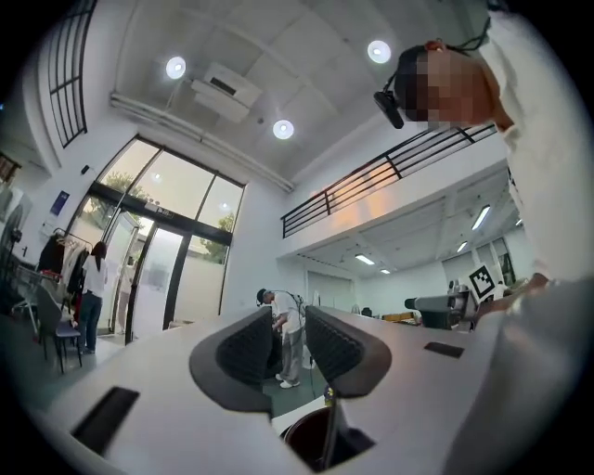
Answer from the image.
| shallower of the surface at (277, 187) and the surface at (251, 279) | The surface at (251, 279). |
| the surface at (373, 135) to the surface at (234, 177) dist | 4.0 m. |
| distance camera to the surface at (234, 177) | 3.9 m. |
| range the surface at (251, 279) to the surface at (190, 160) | 3.7 m. |
